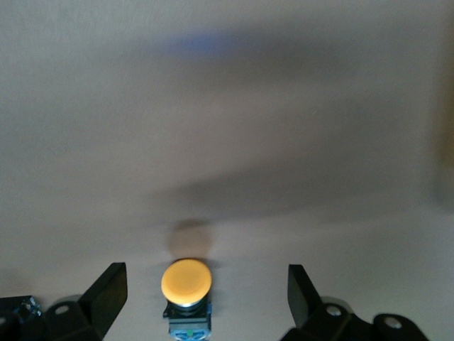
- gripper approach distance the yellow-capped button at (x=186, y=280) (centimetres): 4.4
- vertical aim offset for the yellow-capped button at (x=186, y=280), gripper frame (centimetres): down by 2.9
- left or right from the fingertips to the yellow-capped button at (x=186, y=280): left
